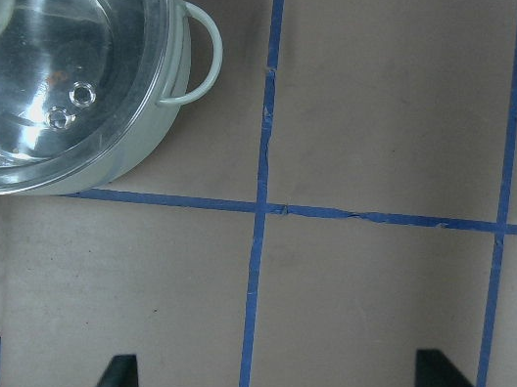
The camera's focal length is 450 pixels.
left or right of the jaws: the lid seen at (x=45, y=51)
left
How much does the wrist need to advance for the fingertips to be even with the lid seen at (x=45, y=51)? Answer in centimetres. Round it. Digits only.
19
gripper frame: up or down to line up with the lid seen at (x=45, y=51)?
up
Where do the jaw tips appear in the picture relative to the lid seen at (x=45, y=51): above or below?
below
